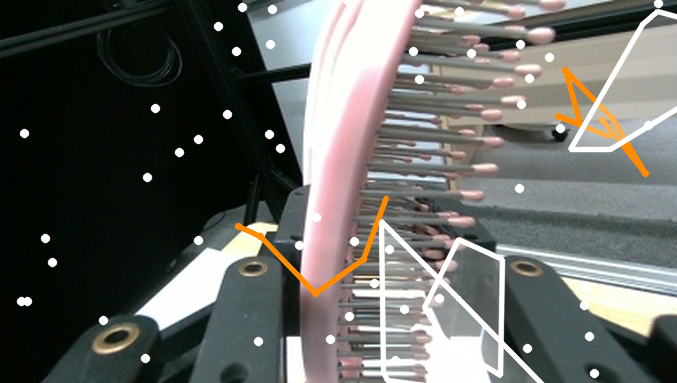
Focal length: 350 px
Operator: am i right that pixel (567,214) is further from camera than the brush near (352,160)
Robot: yes
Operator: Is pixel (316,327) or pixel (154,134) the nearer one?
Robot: pixel (316,327)
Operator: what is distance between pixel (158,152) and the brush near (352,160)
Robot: 1.45 m
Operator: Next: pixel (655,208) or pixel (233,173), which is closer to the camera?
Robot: pixel (655,208)
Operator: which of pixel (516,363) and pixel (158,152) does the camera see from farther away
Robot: pixel (158,152)
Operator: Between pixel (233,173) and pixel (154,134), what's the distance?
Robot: 0.41 m
